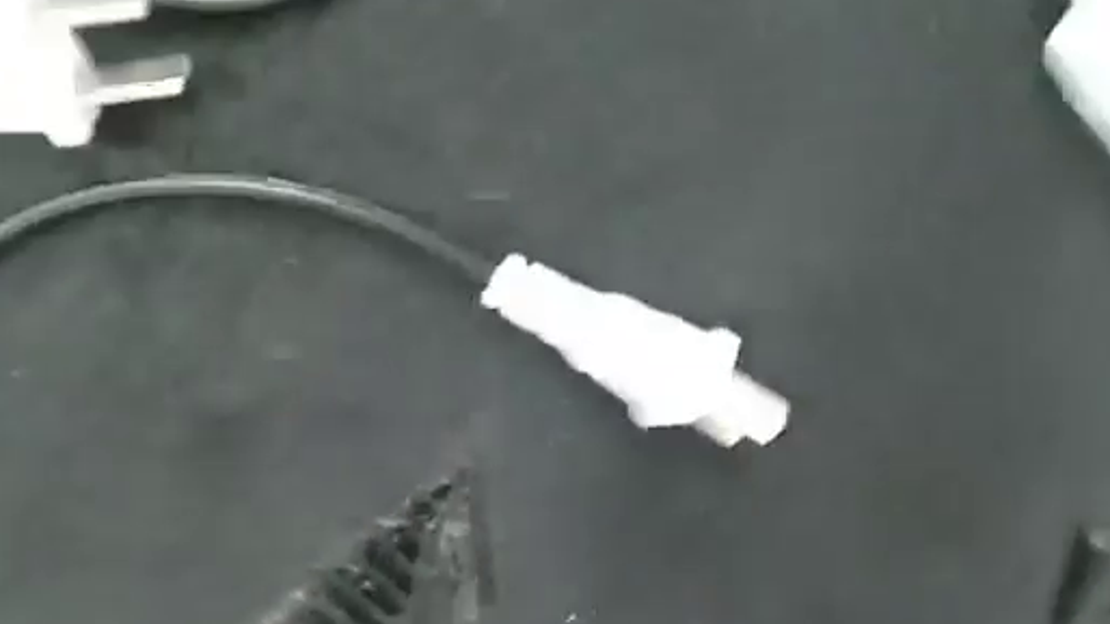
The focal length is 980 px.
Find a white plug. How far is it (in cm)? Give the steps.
Pixel: (672, 368)
Edges: (620, 398), (652, 309)
Size in the image = sqrt((652 - 620)**2 + (398 - 309)**2) = 95 px
Physical size ~ 1.6 cm
Distance from the camera = focal length * physical size / size in the image = 980 * 1.6 / 95 = 16.5 cm
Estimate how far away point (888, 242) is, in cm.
18.1
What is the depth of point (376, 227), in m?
0.16
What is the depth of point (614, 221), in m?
0.17
